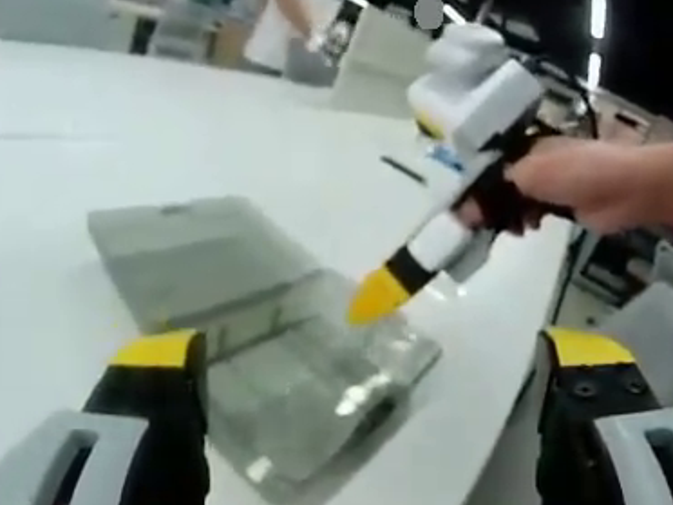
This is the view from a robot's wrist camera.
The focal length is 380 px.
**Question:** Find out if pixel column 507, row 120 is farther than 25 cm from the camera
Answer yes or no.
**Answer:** No.

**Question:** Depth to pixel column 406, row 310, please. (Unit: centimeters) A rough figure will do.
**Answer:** Pixel column 406, row 310 sits about 39 cm away.

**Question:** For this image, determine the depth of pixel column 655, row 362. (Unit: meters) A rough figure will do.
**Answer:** The camera is 0.21 m from pixel column 655, row 362.

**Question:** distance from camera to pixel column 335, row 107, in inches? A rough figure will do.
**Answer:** Around 47 in.

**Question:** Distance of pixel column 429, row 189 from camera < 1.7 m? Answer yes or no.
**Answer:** Yes.

